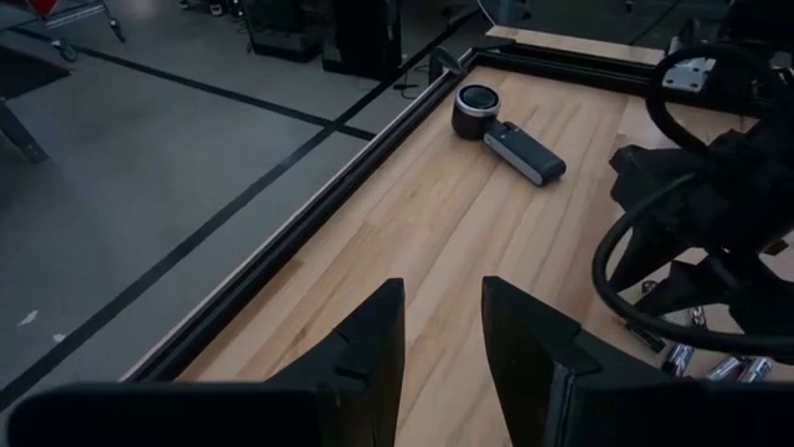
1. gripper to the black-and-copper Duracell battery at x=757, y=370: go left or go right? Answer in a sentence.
Horizontally, the black-and-copper Duracell battery at x=757, y=370 is offset from the gripper to the right.
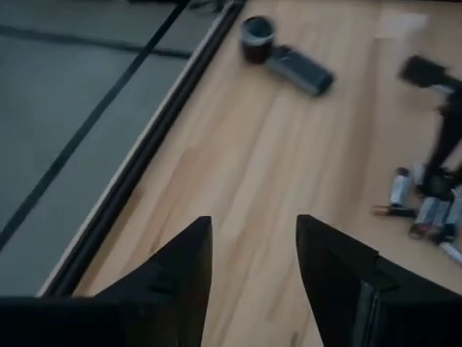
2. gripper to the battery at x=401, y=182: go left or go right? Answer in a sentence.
Horizontally, the battery at x=401, y=182 is offset from the gripper to the right.
